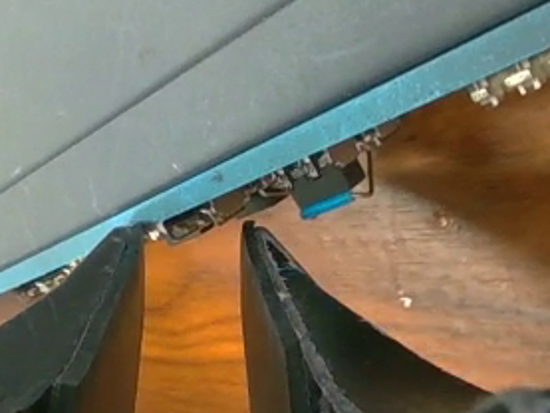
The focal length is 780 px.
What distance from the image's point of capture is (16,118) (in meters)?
0.154

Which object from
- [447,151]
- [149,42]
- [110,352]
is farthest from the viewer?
[447,151]

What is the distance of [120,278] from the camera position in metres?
0.113

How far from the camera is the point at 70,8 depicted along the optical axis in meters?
0.133

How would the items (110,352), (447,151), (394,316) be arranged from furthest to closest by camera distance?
1. (394,316)
2. (447,151)
3. (110,352)

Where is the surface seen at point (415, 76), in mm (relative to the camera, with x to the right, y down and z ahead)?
(18, -17, 101)

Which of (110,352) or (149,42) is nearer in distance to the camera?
(110,352)

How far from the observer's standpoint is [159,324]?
22.4cm

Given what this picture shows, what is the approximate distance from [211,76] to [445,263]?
67 mm

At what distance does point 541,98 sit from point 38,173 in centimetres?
9.6

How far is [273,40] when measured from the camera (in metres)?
0.111

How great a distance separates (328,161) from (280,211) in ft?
0.190

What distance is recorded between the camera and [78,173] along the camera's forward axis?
14.9 centimetres

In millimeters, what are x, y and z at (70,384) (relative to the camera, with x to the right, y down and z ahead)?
(-20, 17, 75)

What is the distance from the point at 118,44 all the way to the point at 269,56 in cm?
3.1

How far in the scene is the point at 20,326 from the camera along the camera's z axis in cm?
9.3

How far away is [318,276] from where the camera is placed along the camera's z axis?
0.182 metres

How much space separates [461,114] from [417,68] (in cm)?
5.0

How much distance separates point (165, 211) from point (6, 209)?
5.0 centimetres

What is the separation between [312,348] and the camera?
0.292 ft

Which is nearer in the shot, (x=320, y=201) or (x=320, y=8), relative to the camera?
(x=320, y=8)

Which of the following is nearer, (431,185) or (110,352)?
(110,352)

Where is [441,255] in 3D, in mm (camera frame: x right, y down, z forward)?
(33, 9, 161)
